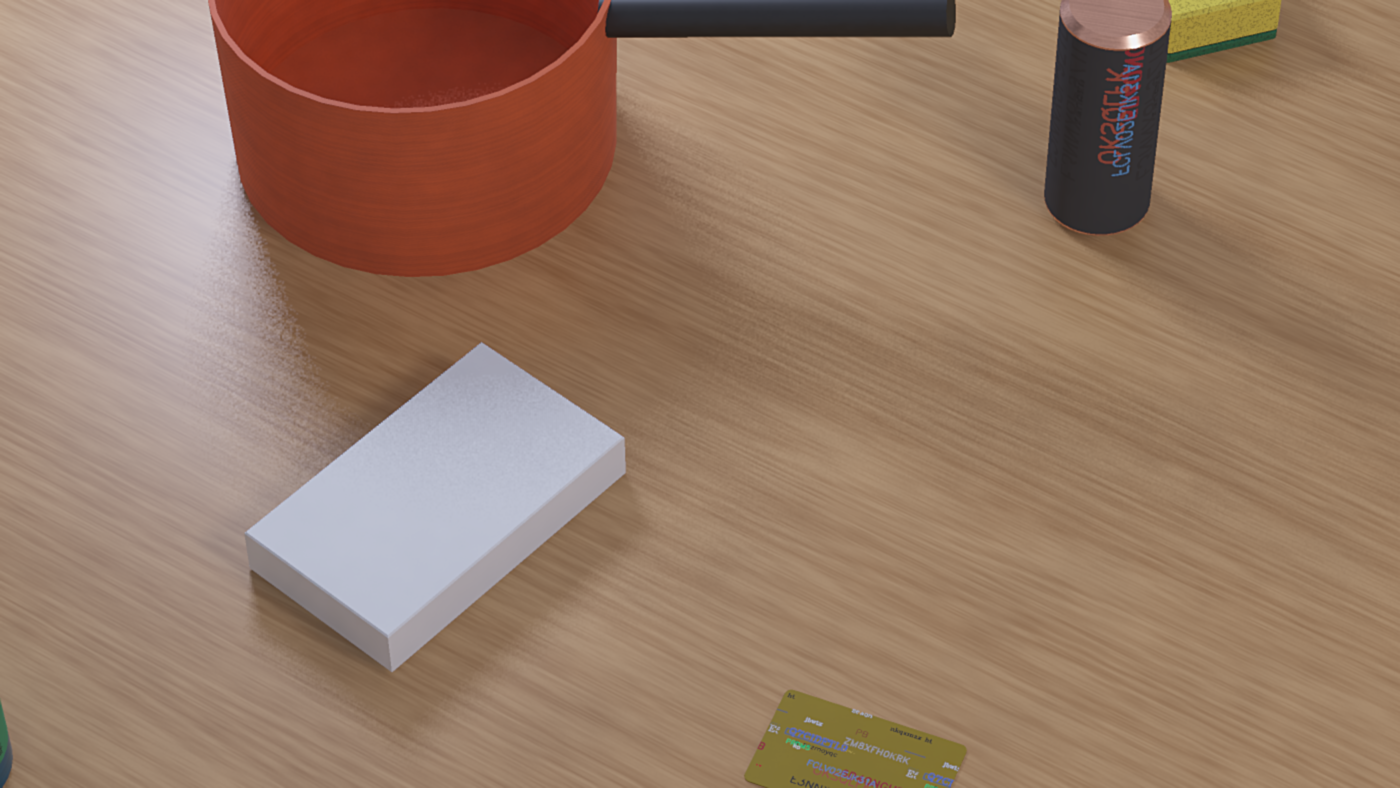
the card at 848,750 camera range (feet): 5.4
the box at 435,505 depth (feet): 5.6
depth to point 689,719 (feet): 5.5
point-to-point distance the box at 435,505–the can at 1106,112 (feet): 1.2
